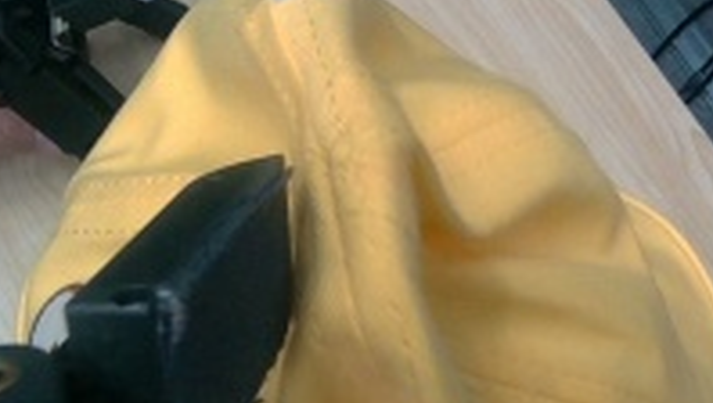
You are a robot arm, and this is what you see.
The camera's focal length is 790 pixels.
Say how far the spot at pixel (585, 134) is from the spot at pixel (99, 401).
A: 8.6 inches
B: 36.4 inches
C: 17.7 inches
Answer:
C
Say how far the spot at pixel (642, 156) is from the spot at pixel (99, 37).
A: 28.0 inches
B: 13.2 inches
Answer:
B
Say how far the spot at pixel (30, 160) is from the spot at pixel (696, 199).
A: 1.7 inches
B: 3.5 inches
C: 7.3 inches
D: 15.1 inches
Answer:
D
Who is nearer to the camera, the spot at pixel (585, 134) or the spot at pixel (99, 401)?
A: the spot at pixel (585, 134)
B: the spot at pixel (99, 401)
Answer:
B
